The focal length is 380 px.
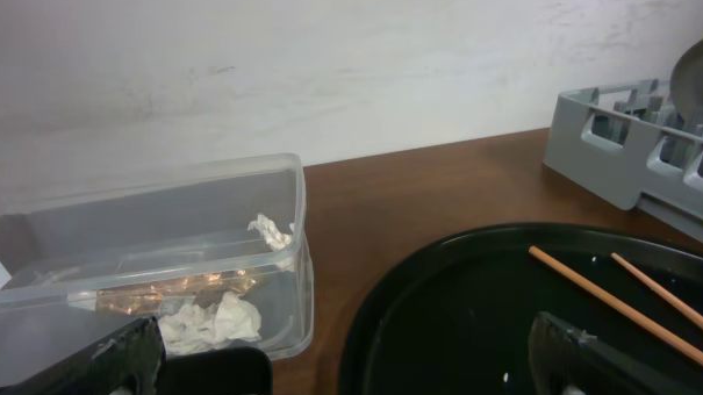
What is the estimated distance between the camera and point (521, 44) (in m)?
0.63

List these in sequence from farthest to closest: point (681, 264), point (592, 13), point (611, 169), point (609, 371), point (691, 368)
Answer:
point (592, 13) → point (611, 169) → point (681, 264) → point (691, 368) → point (609, 371)

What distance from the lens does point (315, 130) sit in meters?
0.61

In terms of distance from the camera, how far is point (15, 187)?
0.55 m

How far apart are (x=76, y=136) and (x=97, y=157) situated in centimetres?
3.8

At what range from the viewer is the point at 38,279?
39.9 centimetres

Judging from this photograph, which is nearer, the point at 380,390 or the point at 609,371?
the point at 609,371

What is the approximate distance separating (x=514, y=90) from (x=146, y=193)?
59.5 cm

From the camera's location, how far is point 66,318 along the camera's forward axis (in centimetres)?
26.9

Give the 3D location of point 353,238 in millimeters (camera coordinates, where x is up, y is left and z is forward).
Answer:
(-48, -2, 441)

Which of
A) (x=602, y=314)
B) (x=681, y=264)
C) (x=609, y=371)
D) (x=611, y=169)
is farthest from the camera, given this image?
(x=611, y=169)

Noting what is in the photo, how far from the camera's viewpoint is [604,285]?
1.106ft

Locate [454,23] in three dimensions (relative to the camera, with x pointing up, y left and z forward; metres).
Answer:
(0.269, -0.160, 0.586)

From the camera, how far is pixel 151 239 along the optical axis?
432mm

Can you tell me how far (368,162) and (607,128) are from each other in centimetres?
33.2

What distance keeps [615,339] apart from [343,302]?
0.721 ft

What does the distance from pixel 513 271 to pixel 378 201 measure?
0.20 m

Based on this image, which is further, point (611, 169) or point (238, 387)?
point (611, 169)

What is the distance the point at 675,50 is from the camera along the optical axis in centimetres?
69.8

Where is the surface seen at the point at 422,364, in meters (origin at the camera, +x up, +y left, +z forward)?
(-0.125, -0.053, 0.282)

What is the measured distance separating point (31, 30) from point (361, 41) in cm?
42.9

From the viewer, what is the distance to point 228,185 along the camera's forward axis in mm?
406

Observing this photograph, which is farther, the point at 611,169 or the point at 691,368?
the point at 611,169
